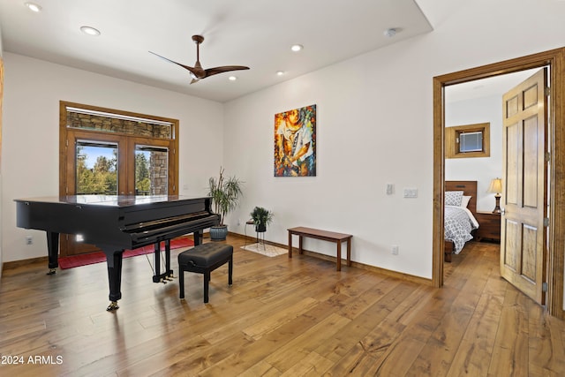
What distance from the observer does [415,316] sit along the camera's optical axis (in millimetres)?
2520

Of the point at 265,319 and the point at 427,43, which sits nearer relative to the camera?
the point at 265,319

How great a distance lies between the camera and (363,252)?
3912 mm

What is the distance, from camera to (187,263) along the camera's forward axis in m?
2.81

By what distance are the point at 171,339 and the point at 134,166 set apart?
13.0 ft

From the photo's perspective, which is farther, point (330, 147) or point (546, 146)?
point (330, 147)

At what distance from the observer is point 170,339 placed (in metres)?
2.13

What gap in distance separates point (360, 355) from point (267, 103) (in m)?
4.55

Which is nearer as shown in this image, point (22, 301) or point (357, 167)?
point (22, 301)

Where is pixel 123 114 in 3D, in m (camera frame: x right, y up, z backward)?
(-2.90, 1.35, -4.93)

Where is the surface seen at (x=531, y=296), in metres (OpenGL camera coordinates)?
(2.62, -1.13, -2.86)

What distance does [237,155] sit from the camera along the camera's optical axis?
6.07 meters

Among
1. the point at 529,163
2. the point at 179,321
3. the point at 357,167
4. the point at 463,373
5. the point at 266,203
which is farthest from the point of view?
the point at 266,203

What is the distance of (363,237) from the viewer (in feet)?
12.9

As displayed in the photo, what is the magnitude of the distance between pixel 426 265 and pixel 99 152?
17.8ft

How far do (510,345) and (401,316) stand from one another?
780mm

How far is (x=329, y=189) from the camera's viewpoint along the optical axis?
4.33 metres

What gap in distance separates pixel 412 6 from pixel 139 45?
335cm

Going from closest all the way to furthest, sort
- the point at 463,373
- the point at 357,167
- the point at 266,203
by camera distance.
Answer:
the point at 463,373 < the point at 357,167 < the point at 266,203

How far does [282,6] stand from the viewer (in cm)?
281

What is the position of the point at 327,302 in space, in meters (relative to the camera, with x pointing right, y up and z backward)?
(0.47, -1.18, -2.80)

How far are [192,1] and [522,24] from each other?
10.7ft

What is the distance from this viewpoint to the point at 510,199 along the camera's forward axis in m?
3.35
